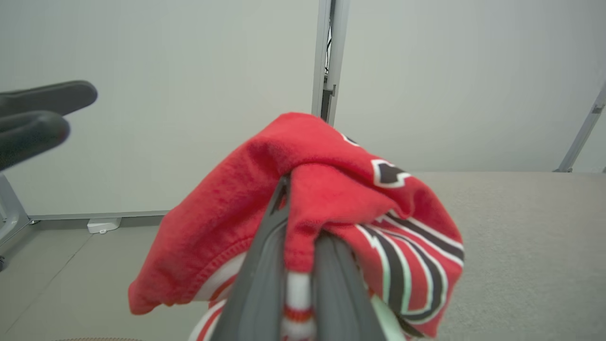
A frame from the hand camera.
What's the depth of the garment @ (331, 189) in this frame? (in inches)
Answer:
2.9 inches.
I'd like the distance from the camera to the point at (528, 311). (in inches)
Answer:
8.9 inches.
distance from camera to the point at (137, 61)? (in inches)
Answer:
22.9 inches.
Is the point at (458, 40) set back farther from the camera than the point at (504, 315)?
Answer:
Yes.
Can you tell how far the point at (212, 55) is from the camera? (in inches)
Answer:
23.7 inches.
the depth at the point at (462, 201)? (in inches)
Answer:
15.9 inches.
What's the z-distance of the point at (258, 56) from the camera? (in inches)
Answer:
24.5 inches.
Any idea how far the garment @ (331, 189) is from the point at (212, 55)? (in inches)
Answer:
25.9 inches.
